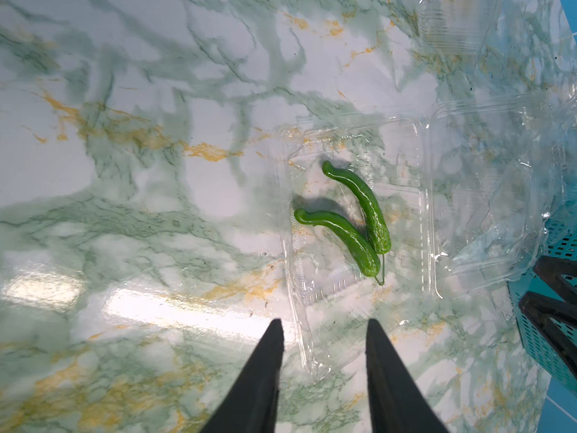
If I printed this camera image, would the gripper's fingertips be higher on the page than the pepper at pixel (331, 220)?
no
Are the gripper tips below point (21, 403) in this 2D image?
no
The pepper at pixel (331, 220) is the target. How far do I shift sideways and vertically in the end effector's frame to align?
right: 11 mm, down: 41 mm
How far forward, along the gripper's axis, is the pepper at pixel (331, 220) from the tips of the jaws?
130 mm
